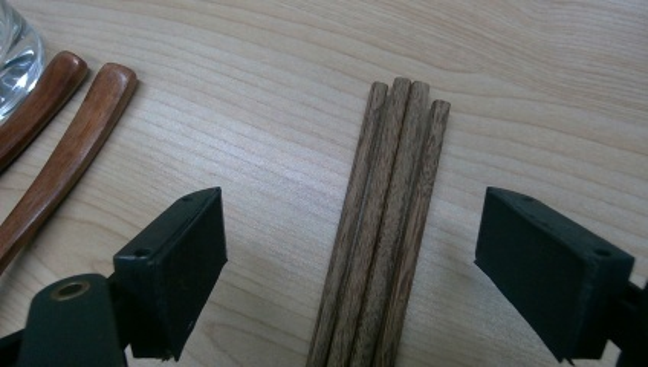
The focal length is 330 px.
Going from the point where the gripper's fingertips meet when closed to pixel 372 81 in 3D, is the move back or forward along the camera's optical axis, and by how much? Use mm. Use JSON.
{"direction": "forward", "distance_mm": 25}

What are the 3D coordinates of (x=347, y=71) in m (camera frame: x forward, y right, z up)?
(0.140, 0.010, 0.047)

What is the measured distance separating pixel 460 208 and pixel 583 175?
0.047 metres

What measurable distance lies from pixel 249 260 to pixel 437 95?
3.83 inches

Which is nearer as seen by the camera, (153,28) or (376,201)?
(376,201)

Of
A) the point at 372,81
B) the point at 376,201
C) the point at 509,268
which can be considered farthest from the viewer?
the point at 372,81

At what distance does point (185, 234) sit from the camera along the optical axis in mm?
70

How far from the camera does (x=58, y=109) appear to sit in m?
0.140

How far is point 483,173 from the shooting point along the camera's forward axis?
0.404 feet

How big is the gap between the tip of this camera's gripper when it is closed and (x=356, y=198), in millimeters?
6

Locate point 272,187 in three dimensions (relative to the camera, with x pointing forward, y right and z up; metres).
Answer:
(0.126, -0.019, -0.002)

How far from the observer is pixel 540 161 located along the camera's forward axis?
0.405ft

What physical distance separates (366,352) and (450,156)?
0.075m

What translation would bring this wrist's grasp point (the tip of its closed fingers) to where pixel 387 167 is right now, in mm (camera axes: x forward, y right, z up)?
(7, 14, 12)

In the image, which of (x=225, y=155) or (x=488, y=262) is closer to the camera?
(x=488, y=262)

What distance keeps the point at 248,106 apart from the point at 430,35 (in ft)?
0.275

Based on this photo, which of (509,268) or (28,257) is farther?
(28,257)

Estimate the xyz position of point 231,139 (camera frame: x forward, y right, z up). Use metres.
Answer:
(0.133, -0.037, 0.017)

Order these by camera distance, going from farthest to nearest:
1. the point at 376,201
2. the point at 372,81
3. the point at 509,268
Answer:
the point at 372,81, the point at 376,201, the point at 509,268

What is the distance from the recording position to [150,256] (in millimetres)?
60

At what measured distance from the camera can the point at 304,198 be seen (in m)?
0.124

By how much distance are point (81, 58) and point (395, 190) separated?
15.1 centimetres

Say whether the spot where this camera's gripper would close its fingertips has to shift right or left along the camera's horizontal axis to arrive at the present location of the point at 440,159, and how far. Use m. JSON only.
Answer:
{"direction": "right", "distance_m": 0.036}

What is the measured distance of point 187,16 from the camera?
154 mm

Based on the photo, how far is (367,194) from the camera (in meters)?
0.119

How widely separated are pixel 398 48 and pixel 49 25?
0.164 metres

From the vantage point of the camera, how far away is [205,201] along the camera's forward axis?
0.270ft
